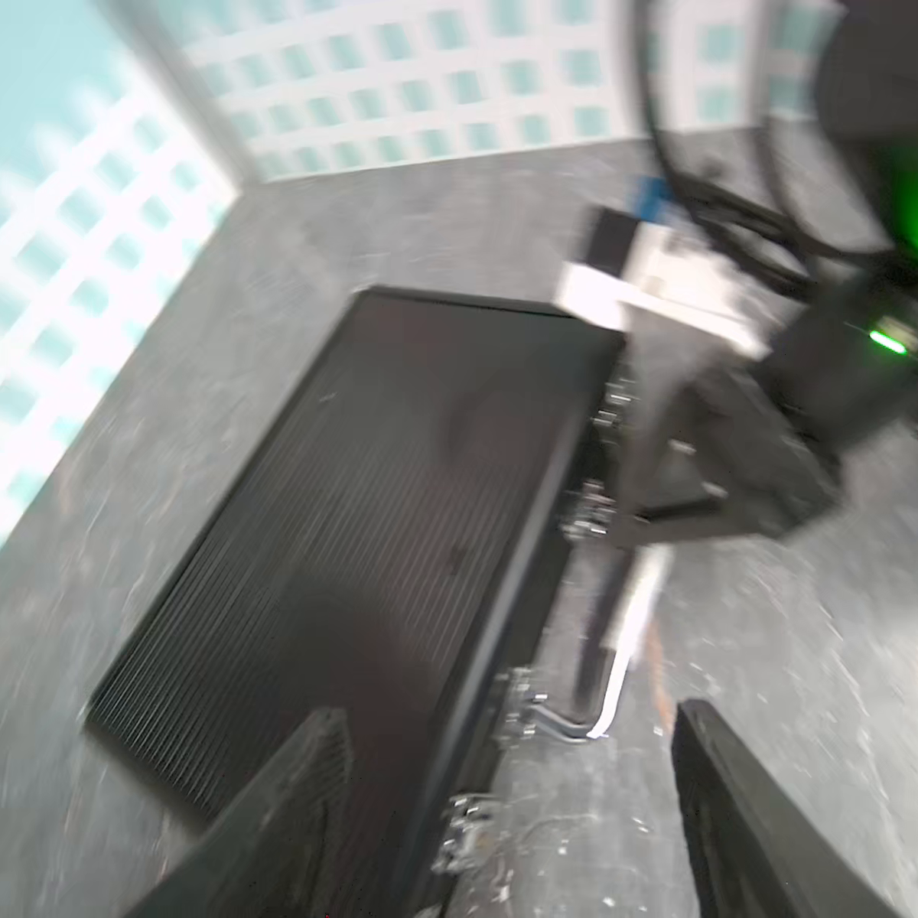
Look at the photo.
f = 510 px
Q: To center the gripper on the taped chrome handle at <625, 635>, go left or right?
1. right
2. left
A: 1
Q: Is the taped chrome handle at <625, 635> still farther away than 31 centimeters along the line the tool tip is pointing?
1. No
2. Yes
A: 1
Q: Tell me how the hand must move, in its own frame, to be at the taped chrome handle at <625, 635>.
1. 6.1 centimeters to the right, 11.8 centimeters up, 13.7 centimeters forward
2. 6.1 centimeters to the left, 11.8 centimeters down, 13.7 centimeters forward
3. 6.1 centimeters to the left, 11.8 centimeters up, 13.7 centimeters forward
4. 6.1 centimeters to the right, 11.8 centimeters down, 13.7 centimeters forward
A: 4
